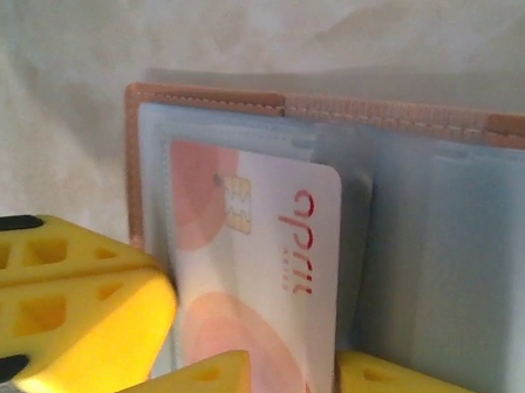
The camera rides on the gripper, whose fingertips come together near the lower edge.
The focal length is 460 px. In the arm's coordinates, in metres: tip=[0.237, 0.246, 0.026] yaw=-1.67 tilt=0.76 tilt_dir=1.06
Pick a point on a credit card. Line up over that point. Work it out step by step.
Credit card: pixel (253, 254)
Where the gripper would land: (303, 366)
Error right in the picture: about -0.015 m
Error up in the picture: about 0.022 m
Picture right, in the arm's axes = (cos(yaw), sin(yaw)) = (cos(-1.67), sin(-1.67)) = (-0.099, -0.995)
Picture up, in the arm's axes = (-sin(yaw), cos(yaw)) = (0.995, -0.099)
Move = error right * picture right + error up * picture up = -0.015 * (-0.099, -0.995) + 0.022 * (0.995, -0.099) = (0.023, 0.013) m
New position = tip + move = (0.237, 0.246) + (0.023, 0.013) = (0.260, 0.259) m
Length of the move = sqrt(0.023^2 + 0.013^2) = 0.026 m
Lined up before the move (within 0.02 m)? 0.026 >= 0.02, so no
